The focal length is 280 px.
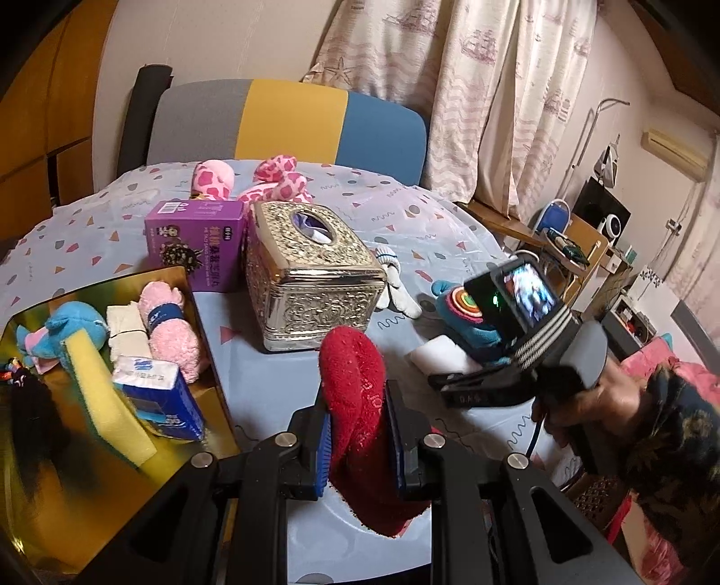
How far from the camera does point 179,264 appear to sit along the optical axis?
274 millimetres

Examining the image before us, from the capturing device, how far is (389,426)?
0.286 feet

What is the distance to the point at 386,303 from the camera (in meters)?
0.385

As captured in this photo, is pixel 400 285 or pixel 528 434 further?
pixel 400 285

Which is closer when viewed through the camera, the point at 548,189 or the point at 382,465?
the point at 382,465

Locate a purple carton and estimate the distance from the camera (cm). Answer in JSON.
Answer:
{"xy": [196, 239], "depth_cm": 26.1}

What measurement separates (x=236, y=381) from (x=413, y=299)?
0.294 metres

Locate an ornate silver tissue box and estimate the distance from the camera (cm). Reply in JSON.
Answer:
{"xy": [311, 279], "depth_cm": 23.1}

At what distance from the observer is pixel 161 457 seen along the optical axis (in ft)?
0.519

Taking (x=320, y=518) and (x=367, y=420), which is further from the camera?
(x=320, y=518)

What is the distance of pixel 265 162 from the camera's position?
0.372 metres

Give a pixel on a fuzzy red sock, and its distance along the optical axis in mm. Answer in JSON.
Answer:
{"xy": [360, 405], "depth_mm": 96}

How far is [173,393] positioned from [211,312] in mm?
171

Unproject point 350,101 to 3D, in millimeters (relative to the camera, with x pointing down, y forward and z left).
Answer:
(-809, 821, 27)

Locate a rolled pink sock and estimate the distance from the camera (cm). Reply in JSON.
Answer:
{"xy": [169, 329], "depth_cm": 21.0}

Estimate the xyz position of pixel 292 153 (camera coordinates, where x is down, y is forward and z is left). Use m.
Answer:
(-0.580, 0.854, 0.234)

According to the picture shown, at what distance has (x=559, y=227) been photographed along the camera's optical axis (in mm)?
1628

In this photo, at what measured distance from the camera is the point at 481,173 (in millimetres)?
1137

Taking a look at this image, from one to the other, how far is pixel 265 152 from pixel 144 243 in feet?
2.167

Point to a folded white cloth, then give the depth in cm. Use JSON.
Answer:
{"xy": [126, 329], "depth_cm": 20.8}

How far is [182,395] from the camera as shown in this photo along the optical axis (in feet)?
0.494

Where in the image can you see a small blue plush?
[68, 320]

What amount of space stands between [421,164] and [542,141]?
83.3 cm
